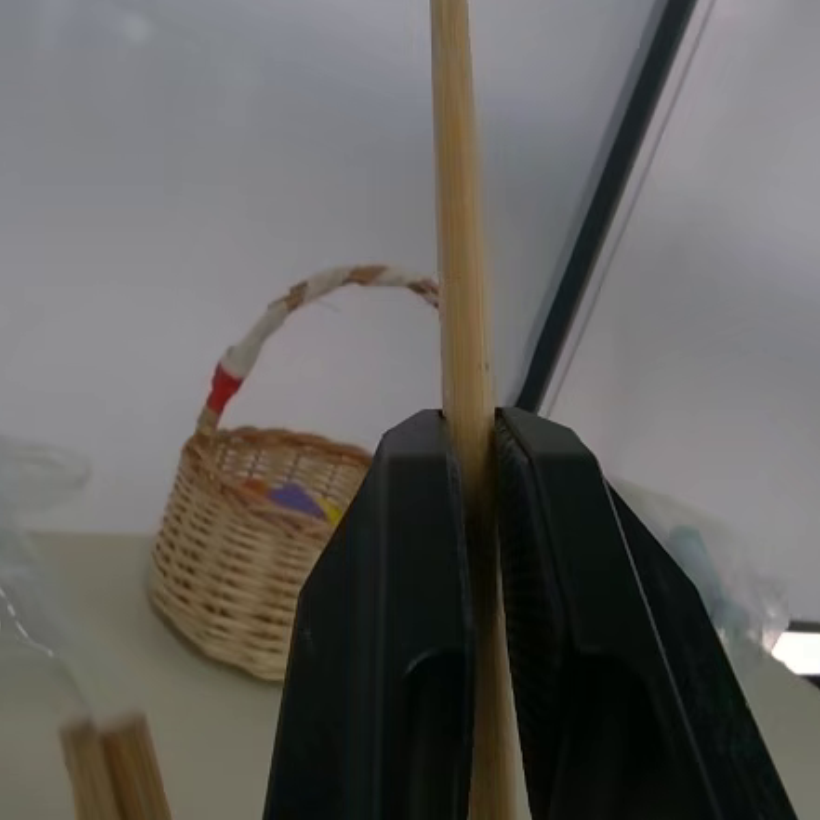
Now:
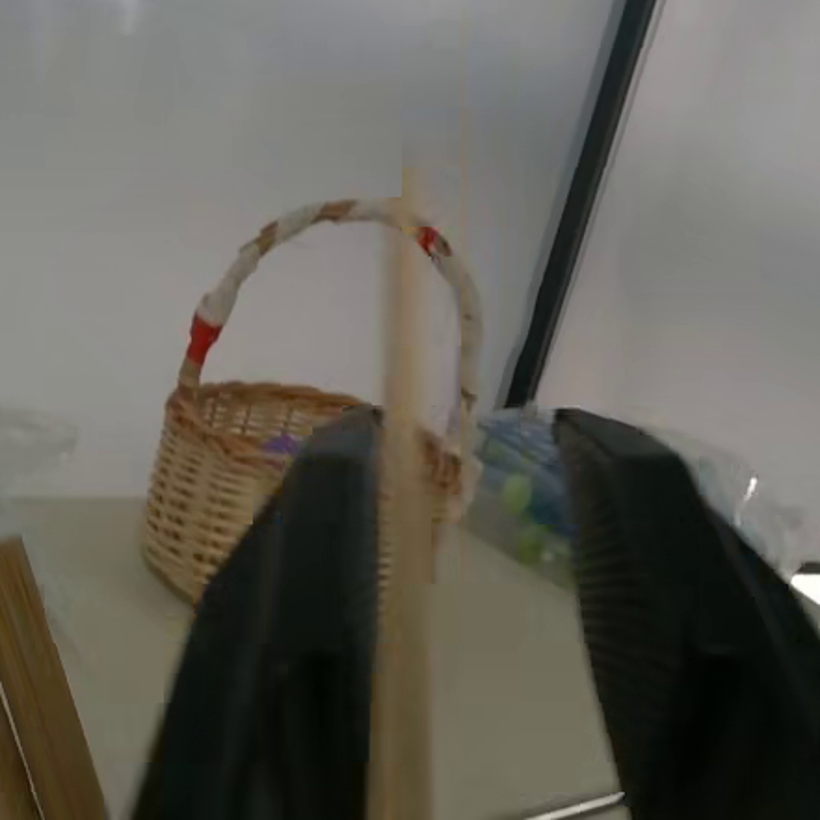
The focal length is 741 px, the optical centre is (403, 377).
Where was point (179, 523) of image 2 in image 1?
[190, 572]
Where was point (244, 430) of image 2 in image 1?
[251, 474]
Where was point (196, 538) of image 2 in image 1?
[207, 589]
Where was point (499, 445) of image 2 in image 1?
hidden
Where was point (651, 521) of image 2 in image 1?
on the gripper
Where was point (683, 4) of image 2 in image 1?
[697, 82]
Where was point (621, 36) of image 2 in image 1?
[636, 107]
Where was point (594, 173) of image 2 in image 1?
[601, 236]
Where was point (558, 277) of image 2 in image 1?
[560, 333]
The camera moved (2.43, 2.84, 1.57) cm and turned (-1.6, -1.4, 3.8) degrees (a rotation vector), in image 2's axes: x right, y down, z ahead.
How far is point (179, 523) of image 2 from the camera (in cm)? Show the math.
Match in image 1: (190, 572)
Lens distortion: small
Corrected for the turn = (190, 572) rotated by (1.6, 1.4, -3.8) degrees = (223, 562)
Shift in x = 223 - 179 = 44 px
Pixels from centre = 223 - 403 = -180 px
Depth = (focal length × move right - pixels from centre × move ahead) / shift = (741 × 2.43 - (-180) × 1.57) / 44 = (1800.63 - (-282.6)) / 44 = 2083.23 / 44 = 47.3 cm
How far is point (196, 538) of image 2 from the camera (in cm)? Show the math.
Match in image 1: (207, 589)
Lens distortion: small
Corrected for the turn = (207, 589) rotated by (1.6, 1.4, -3.8) degrees = (241, 577)
Shift in x = 241 - 196 = 45 px
Pixels from centre = 241 - 403 = -162 px
Depth = (focal length × move right - pixels from centre × move ahead) / shift = (741 × 2.43 - (-162) × 1.57) / 45 = (1800.63 - (-254.34)) / 45 = 2054.97 / 45 = 45.7 cm
